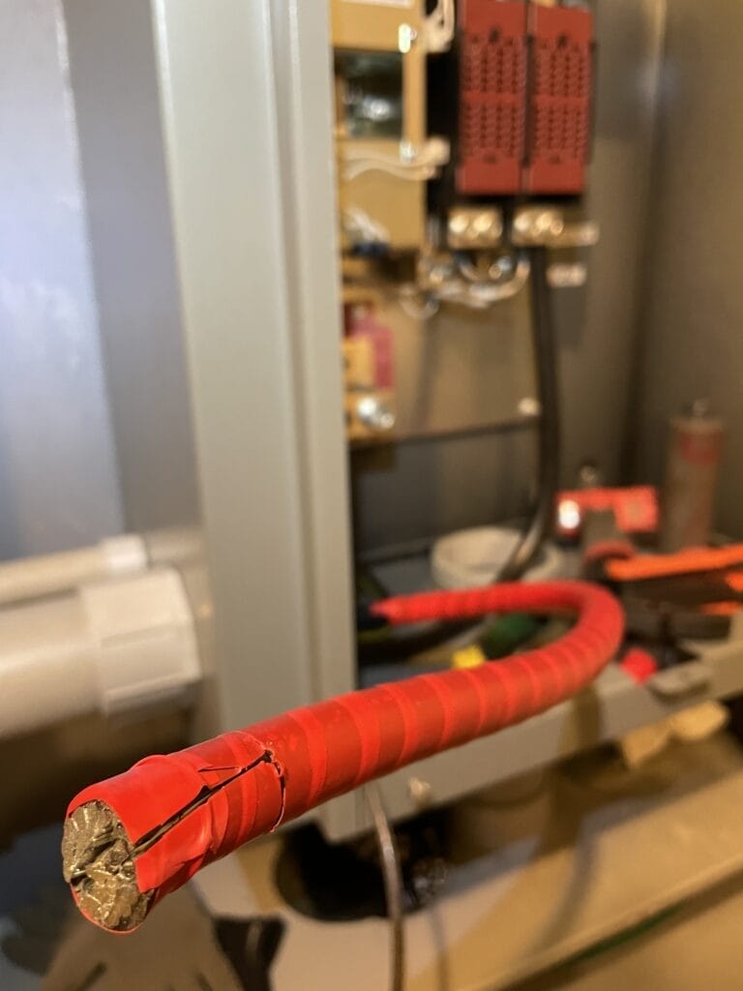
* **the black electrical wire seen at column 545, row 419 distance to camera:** 89.0 centimetres
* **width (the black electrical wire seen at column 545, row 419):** 1.4 centimetres
